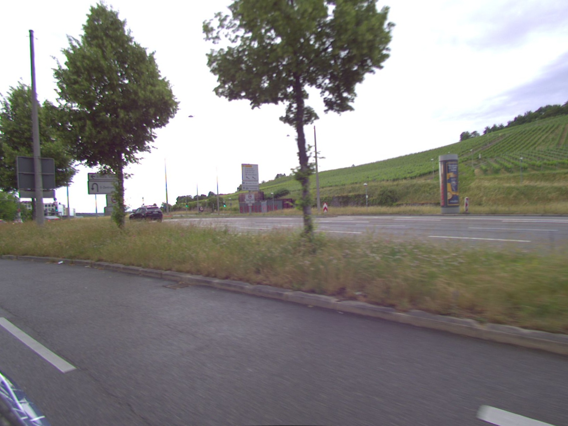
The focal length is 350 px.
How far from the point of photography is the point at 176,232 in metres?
12.7

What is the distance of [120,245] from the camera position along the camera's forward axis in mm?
12185

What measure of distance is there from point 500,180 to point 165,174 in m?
60.2

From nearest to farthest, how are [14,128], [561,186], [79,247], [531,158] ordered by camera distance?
1. [79,247]
2. [14,128]
3. [561,186]
4. [531,158]

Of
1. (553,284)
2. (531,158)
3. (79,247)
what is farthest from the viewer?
(531,158)

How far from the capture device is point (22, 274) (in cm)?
1014

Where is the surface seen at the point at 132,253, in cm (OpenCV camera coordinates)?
(-442, 116, 1043)

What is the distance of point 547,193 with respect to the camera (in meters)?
41.5

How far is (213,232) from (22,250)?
771 centimetres

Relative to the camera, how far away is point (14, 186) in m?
23.9

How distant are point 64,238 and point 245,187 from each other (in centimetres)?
2407

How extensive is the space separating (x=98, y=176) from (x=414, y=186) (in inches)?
2003

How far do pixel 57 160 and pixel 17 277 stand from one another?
16775mm

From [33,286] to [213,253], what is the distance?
4037 mm

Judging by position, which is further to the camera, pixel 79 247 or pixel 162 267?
pixel 79 247

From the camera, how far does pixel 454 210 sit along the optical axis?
28764 mm

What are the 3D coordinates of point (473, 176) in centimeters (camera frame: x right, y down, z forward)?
(1944, -362, 3608)

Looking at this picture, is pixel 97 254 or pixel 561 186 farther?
pixel 561 186

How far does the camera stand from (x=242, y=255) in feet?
29.2

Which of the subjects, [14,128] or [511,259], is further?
[14,128]

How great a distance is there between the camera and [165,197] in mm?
71351

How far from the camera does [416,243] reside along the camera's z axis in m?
7.60

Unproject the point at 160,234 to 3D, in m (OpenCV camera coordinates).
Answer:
(-4.23, 0.73, 12.20)
